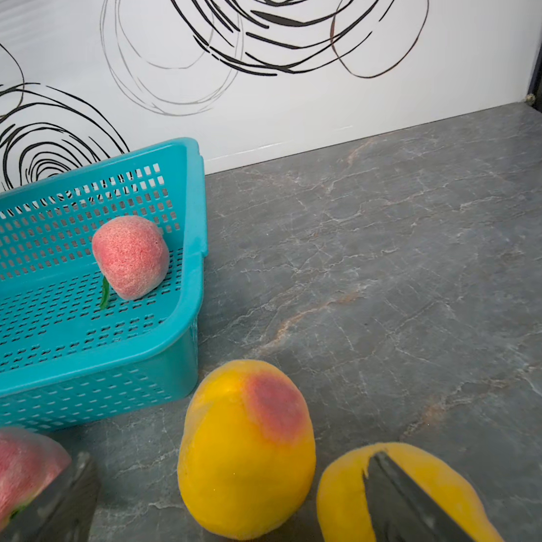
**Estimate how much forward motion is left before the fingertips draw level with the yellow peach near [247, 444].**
Only counting the approach direction, the yellow peach near [247, 444] is forward of the fingertip plane by 35 millimeters.

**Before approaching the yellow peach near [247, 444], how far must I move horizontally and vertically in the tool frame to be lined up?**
In the end effector's frame, pointing the fingers straight at the yellow peach near [247, 444] calls for a shift of 6 millimeters right and 56 millimeters down.

